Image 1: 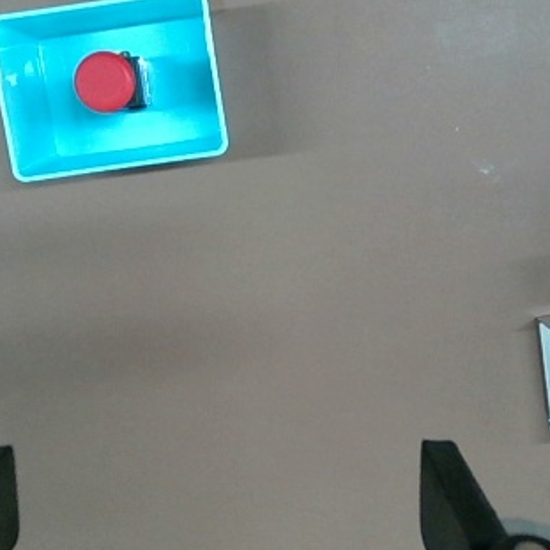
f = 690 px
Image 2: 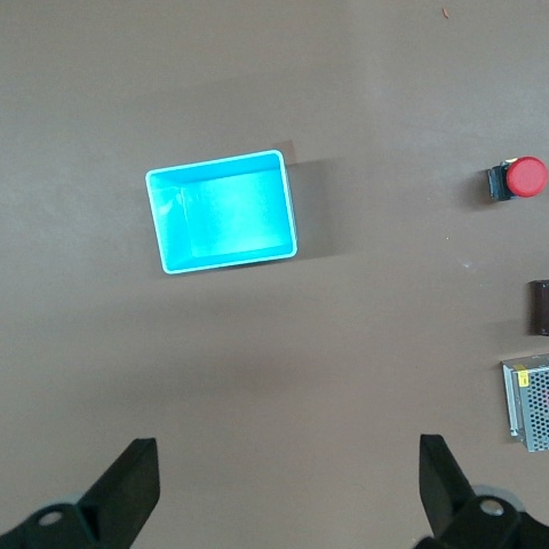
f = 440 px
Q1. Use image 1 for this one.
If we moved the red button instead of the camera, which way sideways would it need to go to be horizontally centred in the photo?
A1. Right.

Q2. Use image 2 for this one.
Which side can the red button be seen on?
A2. Right.

